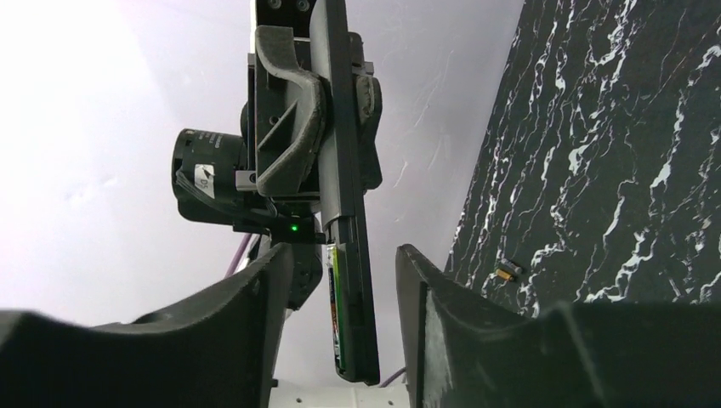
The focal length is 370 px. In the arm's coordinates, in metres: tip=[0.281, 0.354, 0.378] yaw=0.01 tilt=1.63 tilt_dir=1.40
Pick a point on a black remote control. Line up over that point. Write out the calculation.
Black remote control: at (349, 213)
Going straight down, the gripper lands: right of the picture
Error right in the picture ~ 0.026 m, ignoring height (the point only appears left of the landing spot because of the viewpoint)
Error up in the picture ~ -0.008 m
Picture right, in the arm's axes = (cos(yaw), sin(yaw)) = (cos(0.01), sin(0.01)) = (1.000, 0.010)
Picture up, in the arm's axes = (-sin(yaw), cos(yaw)) = (-0.010, 1.000)
Move = error right * picture right + error up * picture up = 0.026 * (1.000, 0.010) + (-0.008) * (-0.010, 1.000) = (0.026, -0.008) m
Target = tip + move = (0.281, 0.354) + (0.026, -0.008) = (0.307, 0.346) m
Length of the move = sqrt(0.026**2 + (-0.008)**2) = 0.027 m
Lined up already (within 0.02 m)? 0.027 >= 0.02, so no
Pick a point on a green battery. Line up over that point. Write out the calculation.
Green battery: at (336, 307)
Going straight down, the gripper lands: right of the picture
Error right in the picture ~ 0.003 m
Error up in the picture ~ -0.029 m
Picture right, in the arm's axes = (cos(yaw), sin(yaw)) = (cos(0.01), sin(0.01)) = (1.000, 0.010)
Picture up, in the arm's axes = (-sin(yaw), cos(yaw)) = (-0.010, 1.000)
Move = error right * picture right + error up * picture up = 0.003 * (1.000, 0.010) + (-0.029) * (-0.010, 1.000) = (0.003, -0.029) m
Target = tip + move = (0.281, 0.354) + (0.003, -0.029) = (0.284, 0.325) m
Length of the move = sqrt(0.003**2 + (-0.029)**2) = 0.029 m
Lined up already (within 0.02 m)? 0.029 >= 0.02, so no
